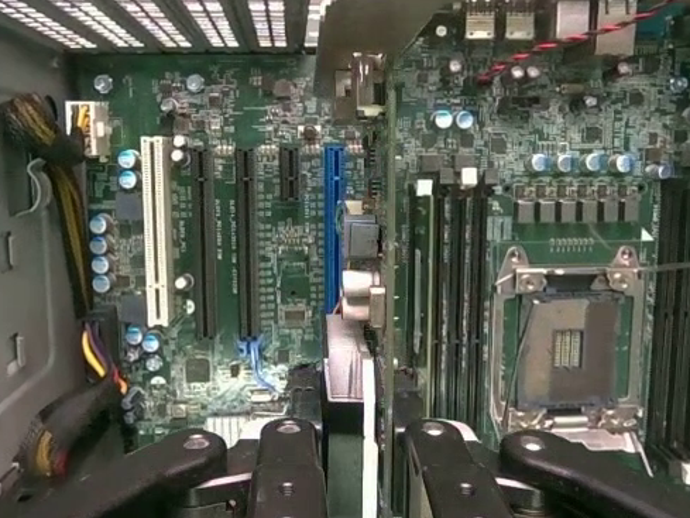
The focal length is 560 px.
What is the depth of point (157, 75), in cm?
25.2
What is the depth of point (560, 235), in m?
0.27
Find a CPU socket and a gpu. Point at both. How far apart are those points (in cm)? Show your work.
CPU socket: at (570, 350), depth ≈ 27.3 cm
Gpu: at (349, 366), depth ≈ 13.4 cm
Gap in the image plane ≈ 12.1 cm
Depth gap = 27.3 - 13.4 = 13.9 cm
Total distance = √(gap in the image plane² + depth gap²) = √(12.1² + 13.9²) = 18.4 cm
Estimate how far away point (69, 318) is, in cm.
25.1
